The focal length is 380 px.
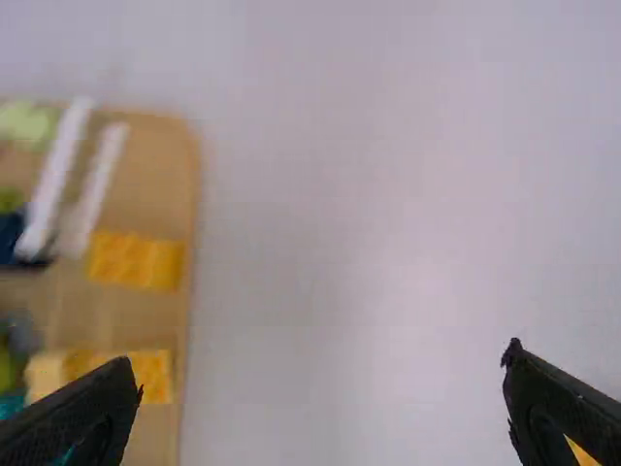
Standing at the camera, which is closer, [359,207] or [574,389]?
[574,389]

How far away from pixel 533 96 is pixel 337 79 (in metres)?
0.147

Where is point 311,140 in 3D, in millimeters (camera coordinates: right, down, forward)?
(-5, -69, 273)

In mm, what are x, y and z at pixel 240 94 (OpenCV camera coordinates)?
(-57, -103, 273)

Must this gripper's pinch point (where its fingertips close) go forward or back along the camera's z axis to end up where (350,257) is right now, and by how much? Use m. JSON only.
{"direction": "forward", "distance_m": 0.174}

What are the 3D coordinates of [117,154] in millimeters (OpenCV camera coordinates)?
(-141, -57, 263)

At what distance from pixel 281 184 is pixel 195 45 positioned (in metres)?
0.121

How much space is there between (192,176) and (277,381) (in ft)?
0.507

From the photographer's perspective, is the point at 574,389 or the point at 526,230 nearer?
the point at 574,389

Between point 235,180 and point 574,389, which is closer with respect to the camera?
point 574,389

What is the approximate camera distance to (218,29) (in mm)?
276

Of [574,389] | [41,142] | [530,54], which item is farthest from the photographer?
[530,54]

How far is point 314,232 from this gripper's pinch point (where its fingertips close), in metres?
0.179

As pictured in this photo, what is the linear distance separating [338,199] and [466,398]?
168 mm

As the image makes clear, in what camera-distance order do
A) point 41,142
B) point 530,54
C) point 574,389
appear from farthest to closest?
point 530,54 > point 41,142 > point 574,389

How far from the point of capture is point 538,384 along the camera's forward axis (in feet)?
0.264

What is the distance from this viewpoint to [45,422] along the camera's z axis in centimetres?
6.4

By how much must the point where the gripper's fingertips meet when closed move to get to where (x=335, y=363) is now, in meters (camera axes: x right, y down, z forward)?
(0.011, 0.054, 0.170)

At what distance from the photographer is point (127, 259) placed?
24.3 centimetres

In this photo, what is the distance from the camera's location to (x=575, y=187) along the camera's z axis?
0.278 metres

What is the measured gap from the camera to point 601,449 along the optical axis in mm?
64

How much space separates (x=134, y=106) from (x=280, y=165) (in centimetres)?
11.3

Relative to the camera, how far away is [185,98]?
272 mm

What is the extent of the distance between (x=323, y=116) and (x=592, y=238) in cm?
21.7

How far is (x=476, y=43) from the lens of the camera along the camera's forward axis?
11.10 inches

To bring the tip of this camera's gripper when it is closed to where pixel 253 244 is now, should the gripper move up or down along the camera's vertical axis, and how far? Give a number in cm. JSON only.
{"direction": "up", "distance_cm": 2.9}

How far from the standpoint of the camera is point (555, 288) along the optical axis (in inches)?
10.74
